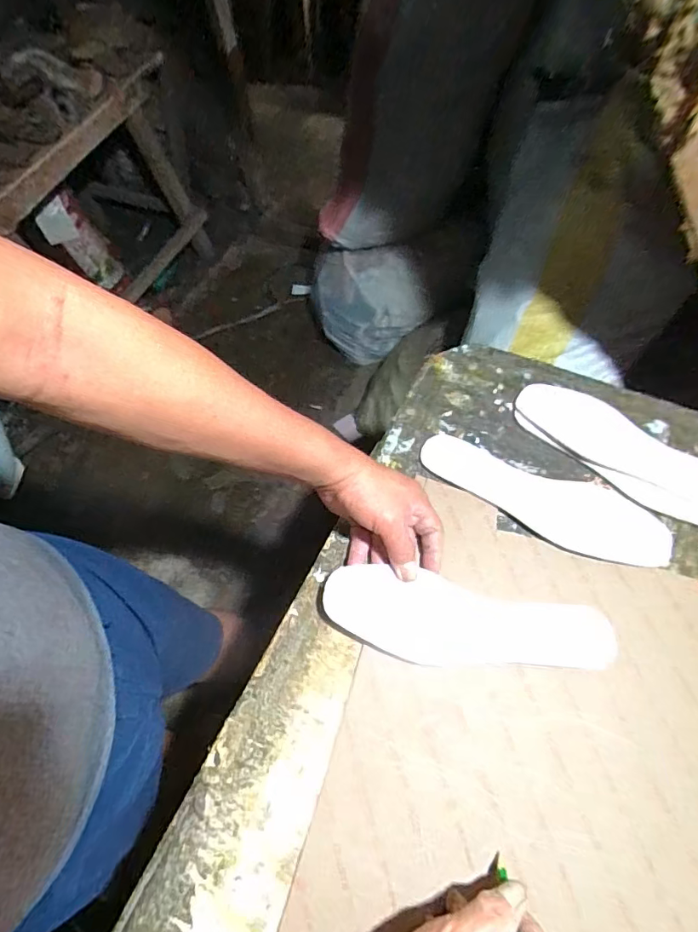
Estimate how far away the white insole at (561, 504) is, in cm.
48.8
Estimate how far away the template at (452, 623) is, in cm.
42.7
